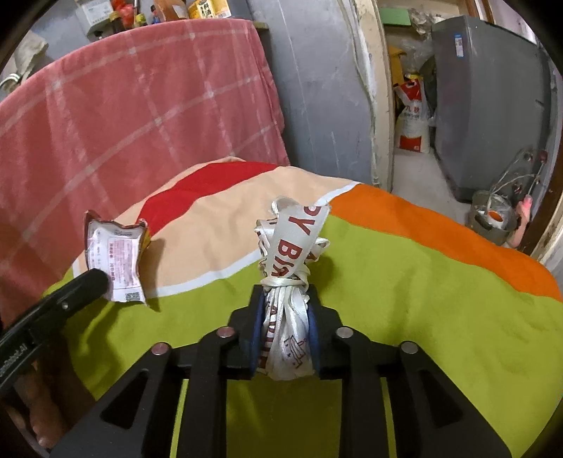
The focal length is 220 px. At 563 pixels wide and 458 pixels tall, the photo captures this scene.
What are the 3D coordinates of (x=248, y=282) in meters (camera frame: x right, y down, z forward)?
(-0.020, 0.031, 0.140)

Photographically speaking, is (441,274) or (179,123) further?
(179,123)

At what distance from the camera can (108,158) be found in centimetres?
16.2

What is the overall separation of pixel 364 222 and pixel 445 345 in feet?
0.34

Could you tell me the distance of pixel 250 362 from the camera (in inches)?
2.53

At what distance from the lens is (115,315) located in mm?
116

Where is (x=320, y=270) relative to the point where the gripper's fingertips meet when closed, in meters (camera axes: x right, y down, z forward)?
(0.025, -0.014, 0.006)

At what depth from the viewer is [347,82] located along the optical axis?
1.213 feet

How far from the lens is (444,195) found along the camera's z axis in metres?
0.79

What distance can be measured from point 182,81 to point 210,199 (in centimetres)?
18.7

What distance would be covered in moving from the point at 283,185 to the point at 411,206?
0.12m

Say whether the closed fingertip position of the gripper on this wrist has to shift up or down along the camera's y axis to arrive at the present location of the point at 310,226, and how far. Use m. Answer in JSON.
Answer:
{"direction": "up", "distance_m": 0.040}

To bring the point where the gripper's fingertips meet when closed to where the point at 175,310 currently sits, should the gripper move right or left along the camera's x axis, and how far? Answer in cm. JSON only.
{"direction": "left", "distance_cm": 7.0}

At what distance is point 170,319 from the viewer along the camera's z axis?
121 mm

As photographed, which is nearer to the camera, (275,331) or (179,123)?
(275,331)

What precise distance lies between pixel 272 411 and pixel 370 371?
2.60 inches

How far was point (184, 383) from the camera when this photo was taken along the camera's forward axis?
9.3 cm

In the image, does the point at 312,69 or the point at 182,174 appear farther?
the point at 312,69

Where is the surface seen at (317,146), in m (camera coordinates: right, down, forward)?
(0.099, -0.230, 0.521)

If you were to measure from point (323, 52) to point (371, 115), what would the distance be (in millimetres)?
179

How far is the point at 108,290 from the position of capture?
0.369ft

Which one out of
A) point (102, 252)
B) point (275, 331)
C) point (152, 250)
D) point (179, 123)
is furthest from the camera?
point (179, 123)

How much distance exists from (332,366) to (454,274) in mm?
113

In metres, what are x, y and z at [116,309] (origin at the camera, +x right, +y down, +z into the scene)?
(-0.120, 0.055, 0.119)

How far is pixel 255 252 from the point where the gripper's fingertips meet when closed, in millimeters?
38

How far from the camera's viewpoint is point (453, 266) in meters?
0.11

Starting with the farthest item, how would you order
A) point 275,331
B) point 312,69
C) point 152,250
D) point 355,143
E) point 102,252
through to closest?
point 355,143 > point 312,69 > point 152,250 > point 102,252 > point 275,331
